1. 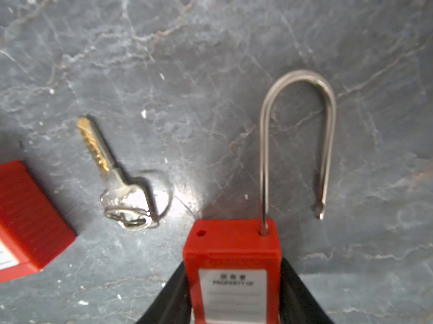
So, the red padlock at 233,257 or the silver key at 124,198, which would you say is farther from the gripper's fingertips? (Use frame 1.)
the silver key
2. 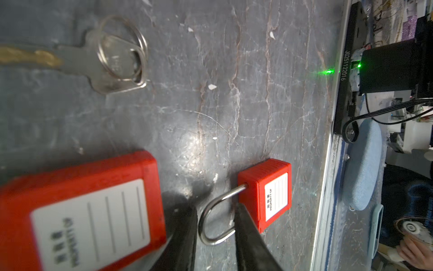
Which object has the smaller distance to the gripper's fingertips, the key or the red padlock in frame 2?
the red padlock
